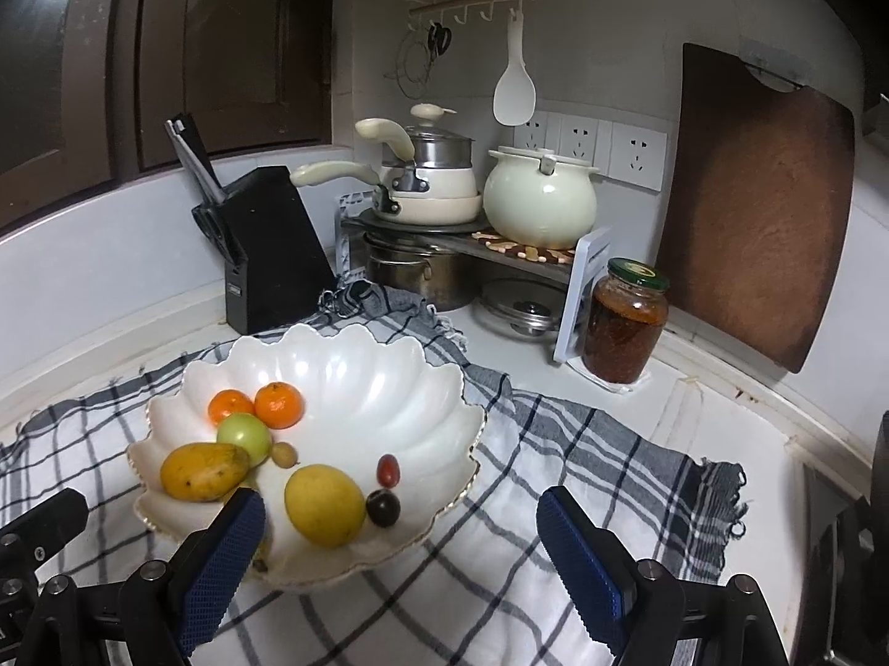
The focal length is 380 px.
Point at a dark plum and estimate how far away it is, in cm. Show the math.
Position in the image: (383, 508)
Endpoints: (383, 489), (383, 528)
Apparent span = 528 − 489 = 39 px
Physical span ≈ 2.8 cm
Distance = focal length × physical span ÷ apparent span = 380 × 2.8 ÷ 39 = 27.3 cm
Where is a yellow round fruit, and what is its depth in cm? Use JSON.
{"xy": [324, 505], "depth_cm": 23.6}
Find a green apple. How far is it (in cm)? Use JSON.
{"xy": [244, 432], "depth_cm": 29.4}
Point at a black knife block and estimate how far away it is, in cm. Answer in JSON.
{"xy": [272, 250], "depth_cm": 46.5}
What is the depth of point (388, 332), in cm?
51.5
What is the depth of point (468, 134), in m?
0.572
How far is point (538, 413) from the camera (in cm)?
37.5
